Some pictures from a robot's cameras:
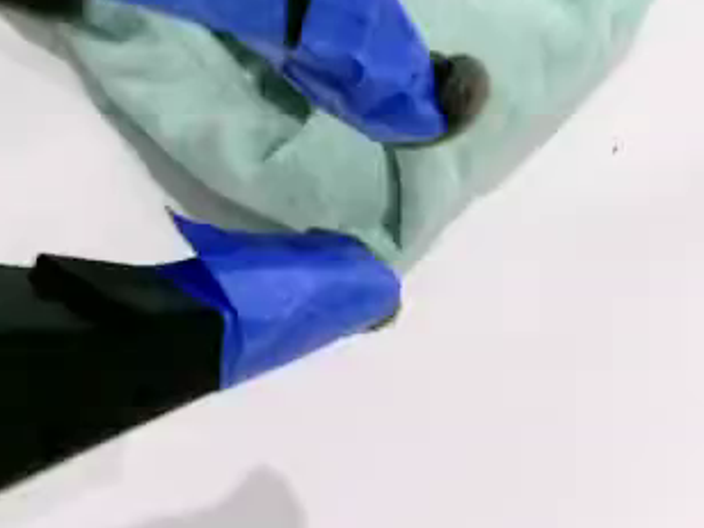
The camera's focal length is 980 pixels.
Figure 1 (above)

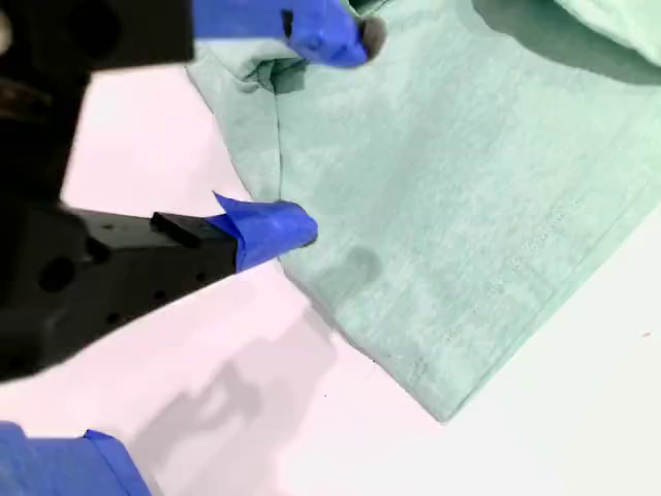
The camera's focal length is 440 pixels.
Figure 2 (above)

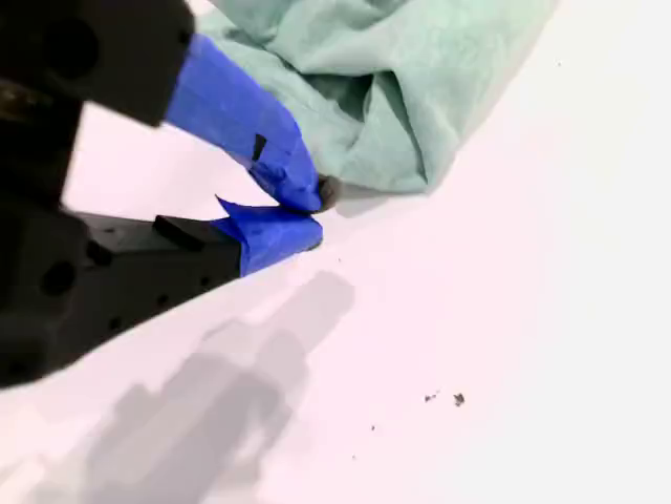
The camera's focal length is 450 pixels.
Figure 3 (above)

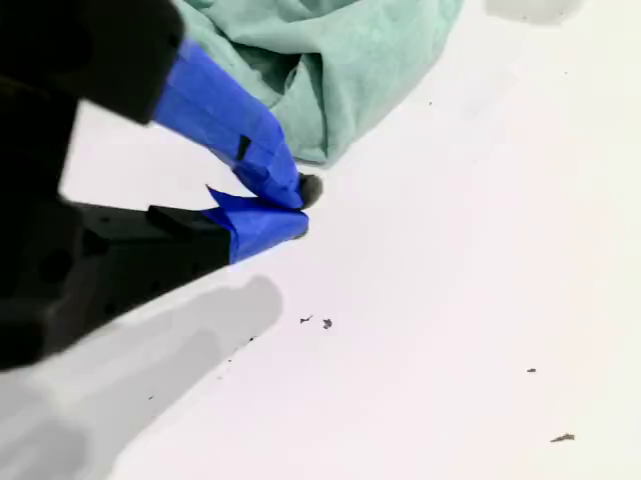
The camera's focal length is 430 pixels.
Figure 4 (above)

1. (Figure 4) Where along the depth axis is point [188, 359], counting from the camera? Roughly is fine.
6 inches, roughly.
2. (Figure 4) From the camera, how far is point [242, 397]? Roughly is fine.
Maybe 5 inches.
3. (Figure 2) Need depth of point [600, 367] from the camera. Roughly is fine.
The depth is 6 inches.
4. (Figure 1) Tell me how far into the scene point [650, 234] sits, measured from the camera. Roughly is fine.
Point [650, 234] sits about 8 inches away.
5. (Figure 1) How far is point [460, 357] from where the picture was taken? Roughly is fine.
Around 7 inches.
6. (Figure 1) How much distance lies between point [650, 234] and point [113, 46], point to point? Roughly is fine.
~5 inches
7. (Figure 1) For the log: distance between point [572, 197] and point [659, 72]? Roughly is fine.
Around 2 inches, point to point.
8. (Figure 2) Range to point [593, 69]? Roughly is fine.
Approximately 7 inches.
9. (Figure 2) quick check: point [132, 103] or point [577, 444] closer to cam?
Point [577, 444] is closer.
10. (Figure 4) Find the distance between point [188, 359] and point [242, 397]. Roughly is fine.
My estimate is 1 inch.
